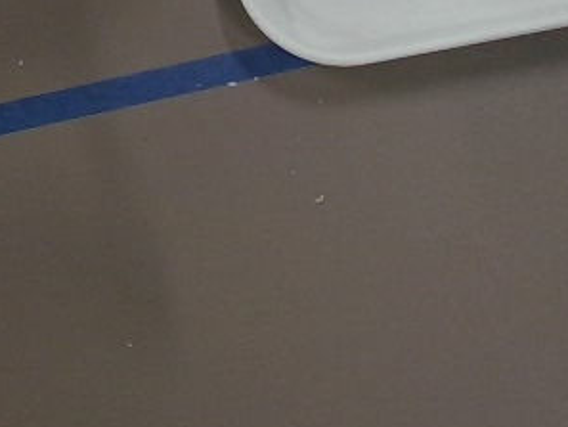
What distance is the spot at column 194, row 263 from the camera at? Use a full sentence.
Seen from the camera, the spot at column 194, row 263 lies at a depth of 10.9 inches.
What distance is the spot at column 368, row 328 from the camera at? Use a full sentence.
Seen from the camera, the spot at column 368, row 328 lies at a depth of 11.0 inches.
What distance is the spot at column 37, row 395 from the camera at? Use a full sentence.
Seen from the camera, the spot at column 37, row 395 lies at a depth of 10.8 inches.
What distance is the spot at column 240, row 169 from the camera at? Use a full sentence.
Seen from the camera, the spot at column 240, row 169 lies at a depth of 11.0 inches.
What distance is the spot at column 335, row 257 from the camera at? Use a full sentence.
Seen from the camera, the spot at column 335, row 257 lies at a depth of 11.0 inches.
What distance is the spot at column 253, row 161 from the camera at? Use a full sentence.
Seen from the camera, the spot at column 253, row 161 lies at a depth of 11.0 inches.
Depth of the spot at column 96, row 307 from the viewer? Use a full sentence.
The spot at column 96, row 307 is at a depth of 10.8 inches.
